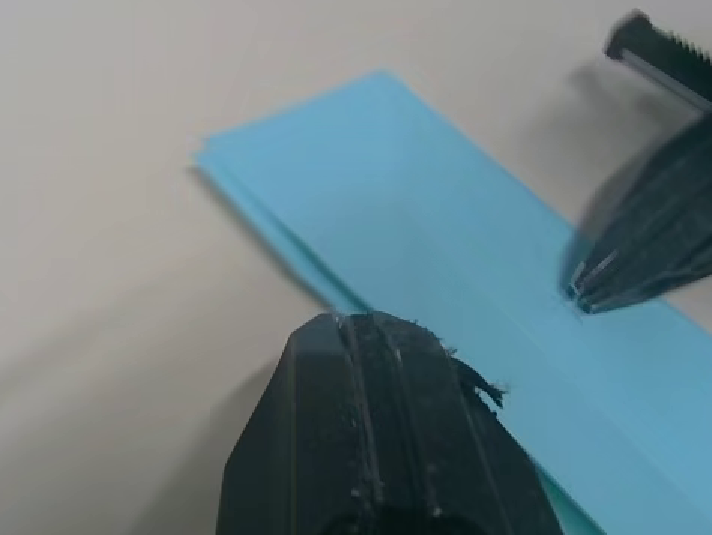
Not the pixel distance, the real one: how far is the point at (425, 105) from the point at (36, 337)?
=> 12.6 cm
Guess how far the point at (335, 448) is from the lens.
=> 6.0 cm
Does the point at (347, 334) lie farther from the camera than the point at (503, 163)? Yes or no?
=> no
What depth would a depth sensor at the camera report for the point at (682, 169)?
=> 15.1 cm
Is the point at (452, 143) less than 9 cm from the camera? Yes or no?
=> no
